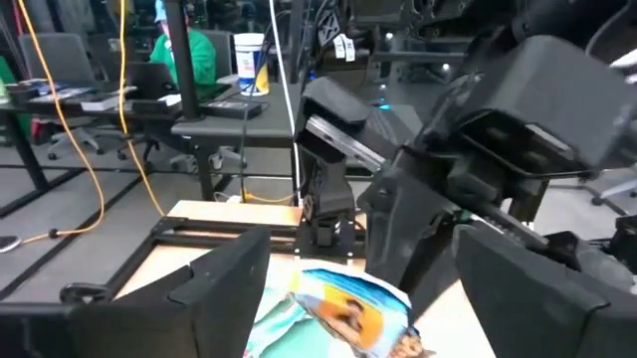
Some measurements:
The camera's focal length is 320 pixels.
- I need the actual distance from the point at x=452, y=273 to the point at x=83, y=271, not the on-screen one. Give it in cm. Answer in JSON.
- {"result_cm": 223.0}
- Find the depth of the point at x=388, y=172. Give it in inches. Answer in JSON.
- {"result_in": 6.4}
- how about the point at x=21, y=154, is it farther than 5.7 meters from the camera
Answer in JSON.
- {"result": false}
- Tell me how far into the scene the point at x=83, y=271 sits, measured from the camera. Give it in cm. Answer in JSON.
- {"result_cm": 181.4}
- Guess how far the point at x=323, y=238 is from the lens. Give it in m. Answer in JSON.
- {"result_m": 0.639}
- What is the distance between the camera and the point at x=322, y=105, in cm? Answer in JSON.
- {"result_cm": 16.6}
